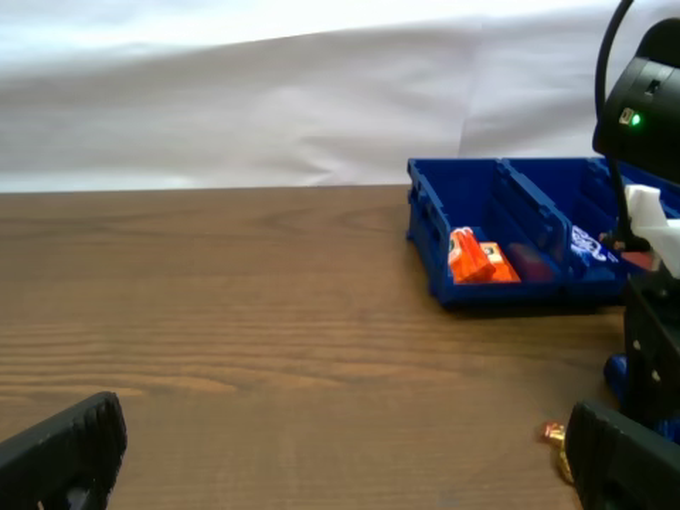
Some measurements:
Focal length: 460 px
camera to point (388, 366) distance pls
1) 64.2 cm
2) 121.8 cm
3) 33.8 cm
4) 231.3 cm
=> 3)
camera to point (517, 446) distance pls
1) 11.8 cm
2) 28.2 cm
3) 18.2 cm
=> 2)
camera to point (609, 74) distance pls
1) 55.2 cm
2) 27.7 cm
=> 1)
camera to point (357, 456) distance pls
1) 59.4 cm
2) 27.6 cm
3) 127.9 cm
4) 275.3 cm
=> 2)
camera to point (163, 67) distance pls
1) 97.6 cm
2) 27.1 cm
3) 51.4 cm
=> 3)
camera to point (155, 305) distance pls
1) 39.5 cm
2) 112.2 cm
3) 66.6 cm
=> 1)
